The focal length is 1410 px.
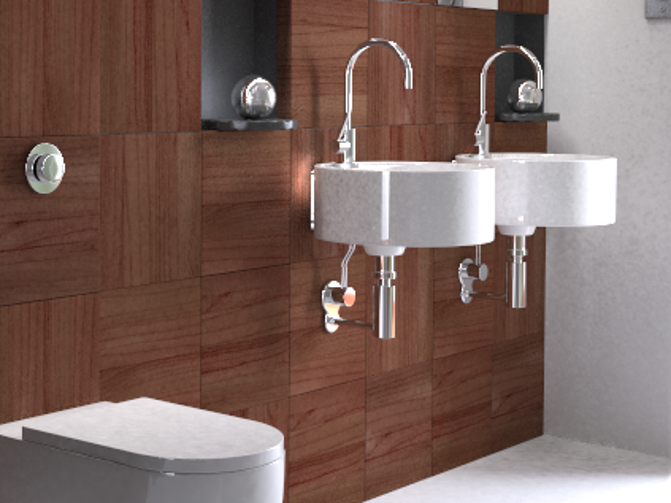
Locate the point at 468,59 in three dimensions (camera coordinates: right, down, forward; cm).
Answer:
(15, -21, 158)

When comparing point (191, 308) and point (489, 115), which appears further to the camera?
point (191, 308)

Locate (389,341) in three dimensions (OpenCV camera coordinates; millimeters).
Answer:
(61, 105, 1680)

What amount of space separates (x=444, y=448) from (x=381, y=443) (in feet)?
0.28

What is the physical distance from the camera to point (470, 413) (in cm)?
162

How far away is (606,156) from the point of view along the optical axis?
4.92ft

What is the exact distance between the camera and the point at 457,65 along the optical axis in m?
1.59

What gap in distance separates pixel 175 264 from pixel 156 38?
302mm

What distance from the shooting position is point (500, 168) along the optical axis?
5.16 feet

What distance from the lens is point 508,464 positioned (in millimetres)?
1602

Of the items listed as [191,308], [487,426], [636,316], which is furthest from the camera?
[191,308]

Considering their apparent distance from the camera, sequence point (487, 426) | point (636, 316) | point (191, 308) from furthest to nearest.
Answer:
point (191, 308) → point (487, 426) → point (636, 316)

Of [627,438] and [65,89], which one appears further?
[65,89]

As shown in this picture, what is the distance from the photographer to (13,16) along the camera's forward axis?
2.02 meters

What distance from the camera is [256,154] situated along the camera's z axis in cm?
177

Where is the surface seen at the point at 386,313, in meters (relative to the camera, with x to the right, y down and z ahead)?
(0.06, 0.07, 1.68)

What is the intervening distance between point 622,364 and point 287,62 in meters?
0.54

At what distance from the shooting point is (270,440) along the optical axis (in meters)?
1.80

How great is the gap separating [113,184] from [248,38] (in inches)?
12.2

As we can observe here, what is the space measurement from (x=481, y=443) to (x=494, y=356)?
101mm

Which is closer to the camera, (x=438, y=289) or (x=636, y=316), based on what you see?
(x=636, y=316)

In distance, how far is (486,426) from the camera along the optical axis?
1.61 meters

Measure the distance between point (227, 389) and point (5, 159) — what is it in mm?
517
